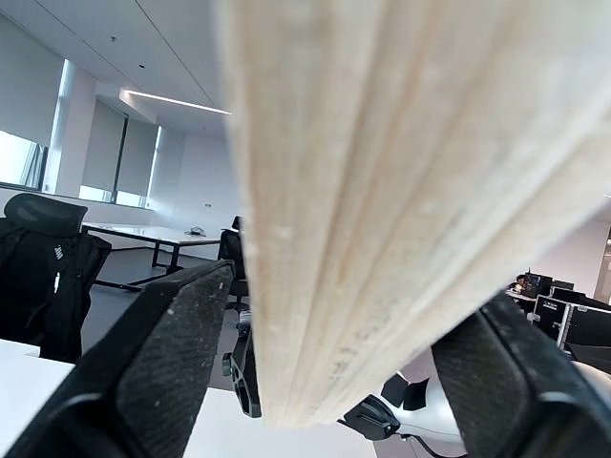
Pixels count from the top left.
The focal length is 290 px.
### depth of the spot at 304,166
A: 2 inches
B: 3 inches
A: 2 inches

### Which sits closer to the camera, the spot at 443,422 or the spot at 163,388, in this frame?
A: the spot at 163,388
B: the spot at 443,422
A: the spot at 163,388

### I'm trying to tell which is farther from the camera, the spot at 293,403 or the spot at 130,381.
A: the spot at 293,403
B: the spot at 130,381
A: the spot at 293,403

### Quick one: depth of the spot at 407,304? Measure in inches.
3 inches

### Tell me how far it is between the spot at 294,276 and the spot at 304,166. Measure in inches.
1 inch

